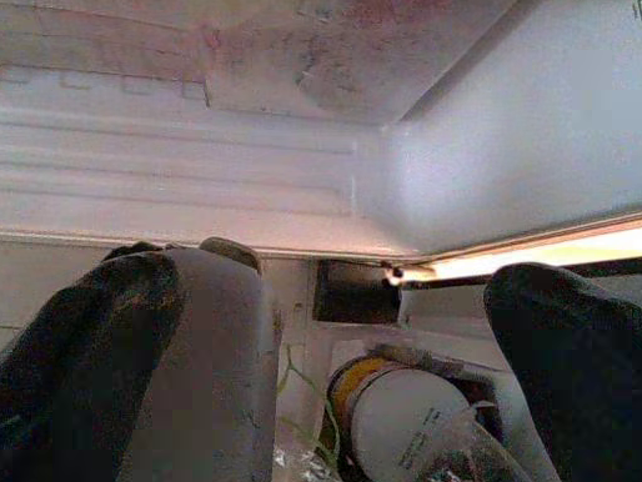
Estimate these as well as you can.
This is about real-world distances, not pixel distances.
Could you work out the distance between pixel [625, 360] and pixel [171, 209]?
about 387 mm

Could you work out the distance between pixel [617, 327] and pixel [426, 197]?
about 354 mm

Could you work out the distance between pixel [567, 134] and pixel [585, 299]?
about 199 mm

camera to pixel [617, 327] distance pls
about 74 mm

